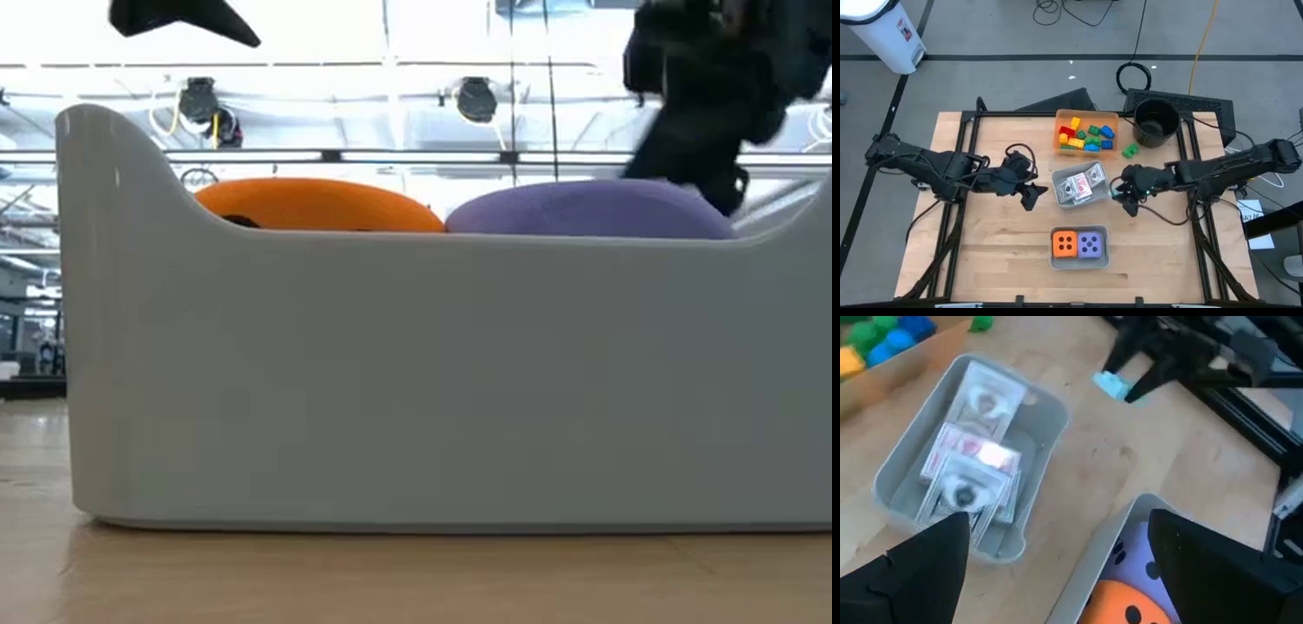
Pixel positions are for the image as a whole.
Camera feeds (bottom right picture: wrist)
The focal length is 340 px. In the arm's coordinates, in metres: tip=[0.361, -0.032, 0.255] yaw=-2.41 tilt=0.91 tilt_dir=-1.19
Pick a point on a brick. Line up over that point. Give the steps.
Brick: pixel (1110, 385)
Where the gripper would land: (927, 601)
Error right in the image: about 0.123 m
Error up in the image: about 0.180 m
Image right, in the arm's axes = (cos(yaw), sin(yaw)) = (cos(-2.41), sin(-2.41)) = (-0.744, -0.668)
Image up, in the arm's axes = (-sin(yaw), cos(yaw)) = (0.668, -0.744)
Move = error right * image right + error up * image up = 0.123 * (-0.744, -0.668) + 0.180 * (0.668, -0.744) = (0.029, -0.216) m
Goal = tip + move = (0.361, -0.032) + (0.029, -0.216) = (0.390, -0.248) m
Length of the move = sqrt(0.029^2 + (-0.216)^2) = 0.218 m
Already lined up (within 0.02 m)? 0.218 >= 0.02, so no
